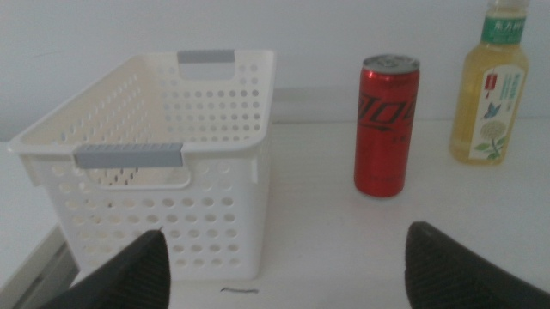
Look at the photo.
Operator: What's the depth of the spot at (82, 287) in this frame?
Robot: 0.084 m
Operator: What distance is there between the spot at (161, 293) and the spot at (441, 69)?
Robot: 0.584 m
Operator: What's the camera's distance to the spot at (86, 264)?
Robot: 0.332 m
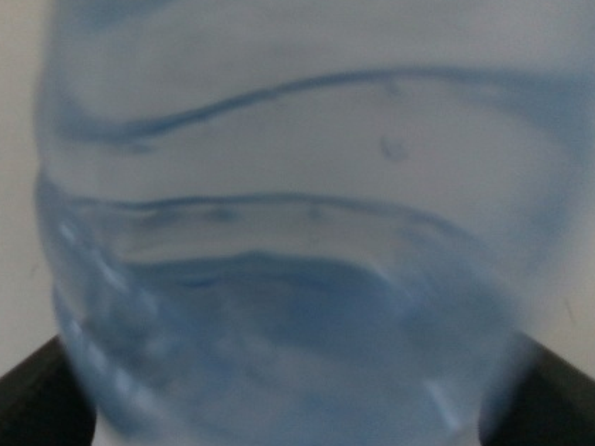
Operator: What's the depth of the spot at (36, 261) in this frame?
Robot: 0.183 m
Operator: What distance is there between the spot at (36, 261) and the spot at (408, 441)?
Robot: 0.114 m
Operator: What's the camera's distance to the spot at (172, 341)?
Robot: 0.170 m
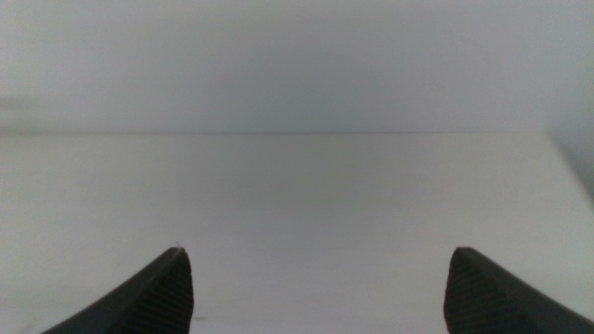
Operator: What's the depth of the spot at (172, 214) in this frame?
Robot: 0.494 m
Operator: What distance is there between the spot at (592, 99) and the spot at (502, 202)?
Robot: 0.227 m
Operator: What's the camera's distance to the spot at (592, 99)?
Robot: 0.555 m
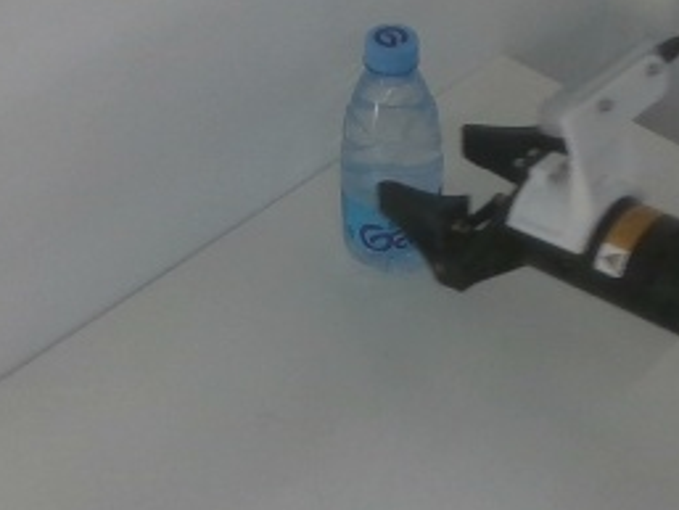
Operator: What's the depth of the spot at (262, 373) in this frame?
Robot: 0.739 m
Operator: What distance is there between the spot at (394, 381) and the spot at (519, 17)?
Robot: 0.377 m
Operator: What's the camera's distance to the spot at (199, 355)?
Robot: 0.752 m
